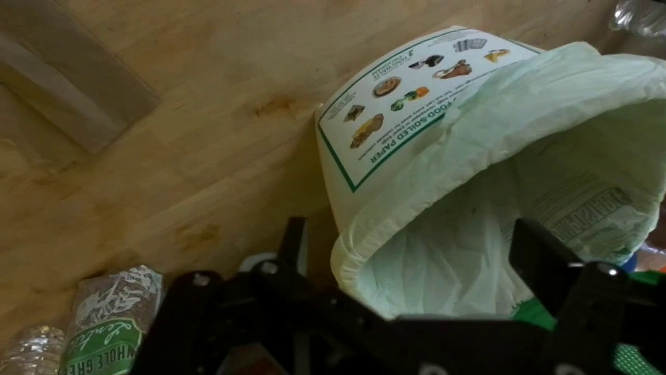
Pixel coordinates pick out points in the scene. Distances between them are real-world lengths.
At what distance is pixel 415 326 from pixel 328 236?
18.17 inches

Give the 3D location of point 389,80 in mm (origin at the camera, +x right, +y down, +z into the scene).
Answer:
(50, -101, 355)

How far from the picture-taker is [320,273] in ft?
1.975

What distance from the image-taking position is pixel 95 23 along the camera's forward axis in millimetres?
302

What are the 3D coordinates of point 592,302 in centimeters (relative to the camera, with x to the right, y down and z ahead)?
(6.2, 2.7, 9.3)

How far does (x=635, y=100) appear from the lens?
235 mm

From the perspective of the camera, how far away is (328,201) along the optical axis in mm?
508

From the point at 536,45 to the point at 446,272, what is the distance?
0.978 feet

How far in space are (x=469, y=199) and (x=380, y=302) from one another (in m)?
0.149

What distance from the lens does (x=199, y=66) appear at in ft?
1.139

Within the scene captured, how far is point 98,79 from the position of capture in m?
0.327

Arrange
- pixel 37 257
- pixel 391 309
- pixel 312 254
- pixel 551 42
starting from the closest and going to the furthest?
1. pixel 391 309
2. pixel 37 257
3. pixel 551 42
4. pixel 312 254

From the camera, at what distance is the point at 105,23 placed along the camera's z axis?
0.996 ft

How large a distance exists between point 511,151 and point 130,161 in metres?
0.347

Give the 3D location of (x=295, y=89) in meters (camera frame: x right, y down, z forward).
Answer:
(-0.041, -0.102, 0.391)

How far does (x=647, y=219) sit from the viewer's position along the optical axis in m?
0.314

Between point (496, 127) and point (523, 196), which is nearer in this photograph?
point (496, 127)

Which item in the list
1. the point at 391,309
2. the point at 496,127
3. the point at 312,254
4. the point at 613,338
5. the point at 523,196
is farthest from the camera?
the point at 312,254

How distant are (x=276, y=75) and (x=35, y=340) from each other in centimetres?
44.0

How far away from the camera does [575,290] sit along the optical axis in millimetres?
97

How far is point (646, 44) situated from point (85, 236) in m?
0.720

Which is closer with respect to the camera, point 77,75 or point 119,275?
point 77,75

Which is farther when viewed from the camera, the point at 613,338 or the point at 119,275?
the point at 119,275
